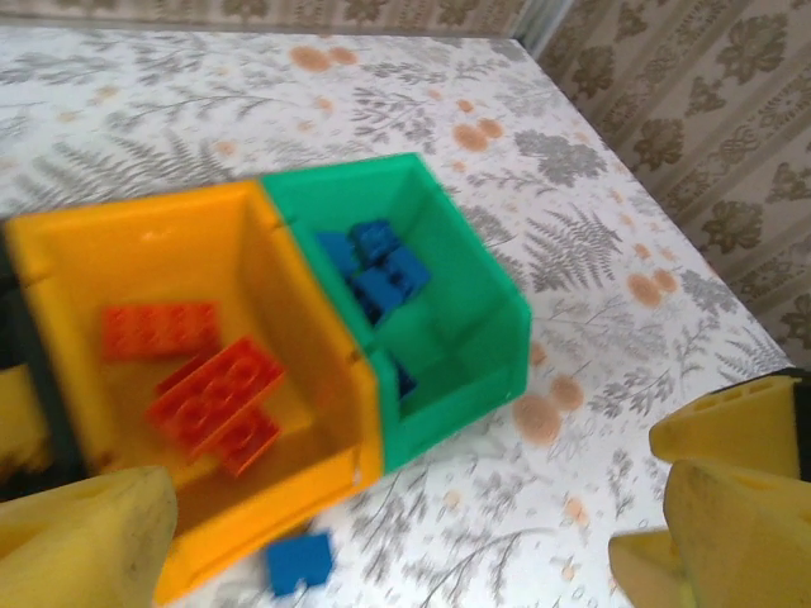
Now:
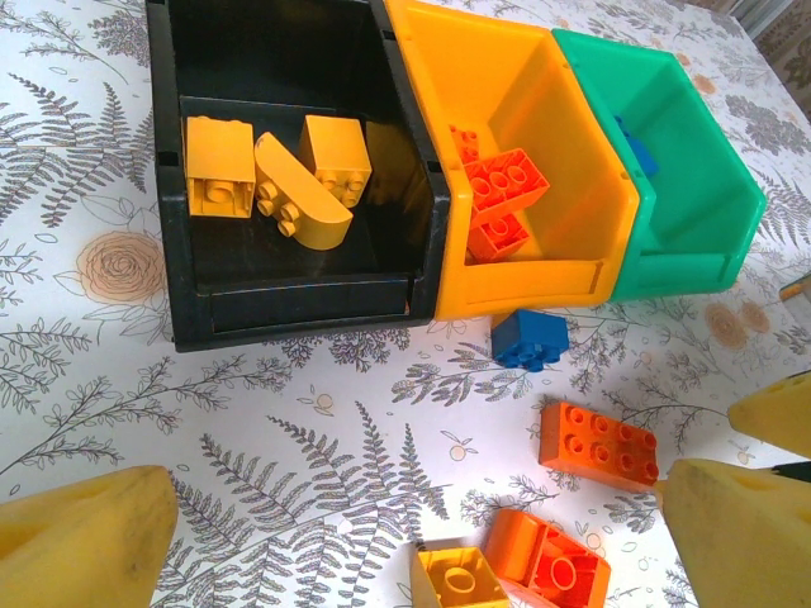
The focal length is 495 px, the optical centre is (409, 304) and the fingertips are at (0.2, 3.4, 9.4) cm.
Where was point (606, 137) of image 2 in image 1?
[333, 306]
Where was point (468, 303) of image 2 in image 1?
[191, 577]
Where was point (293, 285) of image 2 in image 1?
out of view
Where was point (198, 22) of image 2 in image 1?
out of view
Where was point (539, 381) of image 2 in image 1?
[324, 594]
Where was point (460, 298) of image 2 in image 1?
[178, 578]
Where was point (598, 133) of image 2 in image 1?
[320, 309]
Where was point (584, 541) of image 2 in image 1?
out of view
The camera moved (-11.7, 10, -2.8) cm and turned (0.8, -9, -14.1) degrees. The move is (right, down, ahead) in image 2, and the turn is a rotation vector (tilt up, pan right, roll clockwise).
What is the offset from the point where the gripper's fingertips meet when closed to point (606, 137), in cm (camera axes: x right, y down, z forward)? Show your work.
Same point in image 1: (333, 306)
Lens distortion: small
Corrected for the turn = (333, 306) rotated by (-0.8, 9, 14.1) degrees = (412, 304)
Disparity in x = 412 - 606 = -194 px
Pixels from centre = 412 - 409 = 3 px
Depth = (focal length × move right - pixels from centre × move ahead) / disparity = (495 × (-11.7) - 3 × (-2.8)) / (-194) = (-5791.5 - (-8.4)) / (-194) = -5783.1 / (-194) = 29.8 cm
Right of the camera ≈ 11.9 cm
Down from the camera ≈ -10.2 cm
Offset = (right, down, depth) - fingertips = (11.9, -10.2, 29.8) - (0.2, 3.4, 9.4) = (11.7, -13.6, 20.4) cm
Is that point where the fingertips would close? no
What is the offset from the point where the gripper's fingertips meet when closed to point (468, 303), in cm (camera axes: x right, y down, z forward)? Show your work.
Same point in image 1: (191, 577)
Lens distortion: small
Corrected for the turn = (191, 577) rotated by (-0.8, 9, 14.1) degrees = (221, 520)
Disparity in x = 221 - 468 = -247 px
Pixels from centre = 221 - 409 = -188 px
Depth = (focal length × move right - pixels from centre × move ahead) / disparity = (495 × (-11.7) - (-188) × (-2.8)) / (-247) = (-5791.5 - 526.4) / (-247) = -6317.9 / (-247) = 25.6 cm
Right of the camera = (x - centre x) × depth / focal length = (468 - 409) × 25.6 / 495 = 3.1 cm
Down from the camera = (y - centre y) × depth / focal length = (303 - 304) × 25.6 / 495 = -0.1 cm
Offset = (right, down, depth) - fingertips = (3.1, -0.1, 25.6) - (0.2, 3.4, 9.4) = (2.9, -3.5, 16.2) cm
Is that point where the fingertips would close? no
